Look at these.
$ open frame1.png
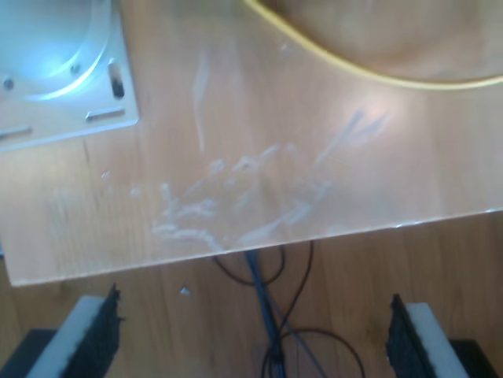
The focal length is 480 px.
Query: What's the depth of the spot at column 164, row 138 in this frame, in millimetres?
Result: 372 millimetres
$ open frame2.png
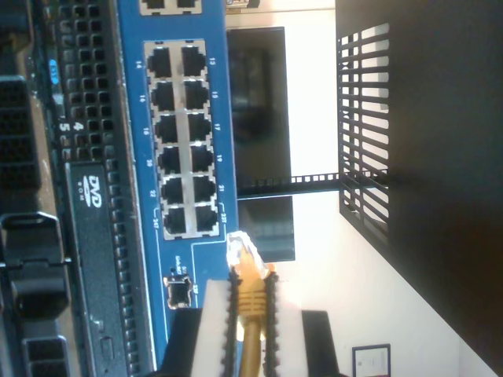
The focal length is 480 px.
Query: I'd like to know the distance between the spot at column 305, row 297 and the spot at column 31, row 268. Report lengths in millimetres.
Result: 3581 millimetres
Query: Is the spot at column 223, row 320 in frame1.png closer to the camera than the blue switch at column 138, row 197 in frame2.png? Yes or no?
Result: no
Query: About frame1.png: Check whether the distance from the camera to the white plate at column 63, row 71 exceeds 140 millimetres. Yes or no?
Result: yes
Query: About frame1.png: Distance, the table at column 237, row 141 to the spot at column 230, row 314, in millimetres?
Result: 898 millimetres
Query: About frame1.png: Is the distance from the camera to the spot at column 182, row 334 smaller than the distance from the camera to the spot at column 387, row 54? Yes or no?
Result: no
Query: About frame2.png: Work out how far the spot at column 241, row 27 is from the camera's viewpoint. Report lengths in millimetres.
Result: 2911 millimetres
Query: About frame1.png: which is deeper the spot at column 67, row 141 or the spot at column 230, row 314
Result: the spot at column 230, row 314
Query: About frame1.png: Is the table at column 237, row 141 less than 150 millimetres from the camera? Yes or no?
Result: no
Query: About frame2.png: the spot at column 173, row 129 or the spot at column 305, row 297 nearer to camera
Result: the spot at column 173, row 129
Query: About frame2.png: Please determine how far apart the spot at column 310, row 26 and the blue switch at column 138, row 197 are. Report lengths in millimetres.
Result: 2888 millimetres
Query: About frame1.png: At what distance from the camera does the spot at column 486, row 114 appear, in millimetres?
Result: 352 millimetres
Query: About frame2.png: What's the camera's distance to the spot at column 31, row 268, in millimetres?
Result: 205 millimetres
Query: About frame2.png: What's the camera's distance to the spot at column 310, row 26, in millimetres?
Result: 2906 millimetres
